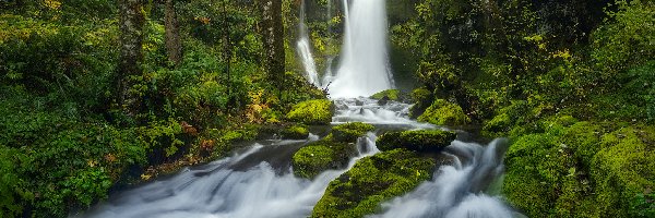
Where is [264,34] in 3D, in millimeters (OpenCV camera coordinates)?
(-1818, -2165, 12625)

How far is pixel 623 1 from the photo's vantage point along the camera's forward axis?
26.3 ft

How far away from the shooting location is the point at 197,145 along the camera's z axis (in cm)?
936

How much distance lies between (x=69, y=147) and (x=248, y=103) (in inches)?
237

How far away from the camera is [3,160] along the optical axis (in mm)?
5297

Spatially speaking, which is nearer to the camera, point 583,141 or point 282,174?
point 583,141

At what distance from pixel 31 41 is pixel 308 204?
5.47 m

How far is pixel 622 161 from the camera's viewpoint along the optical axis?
5.29 metres

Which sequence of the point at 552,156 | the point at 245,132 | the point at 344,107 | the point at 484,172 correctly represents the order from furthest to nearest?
1. the point at 344,107
2. the point at 245,132
3. the point at 484,172
4. the point at 552,156

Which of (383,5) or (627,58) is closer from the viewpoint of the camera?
(627,58)

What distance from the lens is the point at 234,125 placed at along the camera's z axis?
10969 mm

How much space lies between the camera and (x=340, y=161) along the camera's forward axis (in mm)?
8469

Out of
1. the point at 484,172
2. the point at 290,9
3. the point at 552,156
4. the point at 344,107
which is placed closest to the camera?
the point at 552,156

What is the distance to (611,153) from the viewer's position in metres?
5.62

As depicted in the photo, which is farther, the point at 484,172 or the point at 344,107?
the point at 344,107

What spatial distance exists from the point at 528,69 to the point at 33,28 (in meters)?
10.9

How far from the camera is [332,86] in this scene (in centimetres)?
2302

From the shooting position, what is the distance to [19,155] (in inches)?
217

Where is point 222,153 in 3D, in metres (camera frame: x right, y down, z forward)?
(-2.33, 0.98, 9.65)

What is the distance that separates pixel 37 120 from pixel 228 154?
3994 mm

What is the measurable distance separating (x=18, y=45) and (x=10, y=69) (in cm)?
50

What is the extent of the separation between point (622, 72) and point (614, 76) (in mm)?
167

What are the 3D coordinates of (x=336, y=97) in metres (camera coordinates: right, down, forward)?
(0.45, -0.56, 21.20)
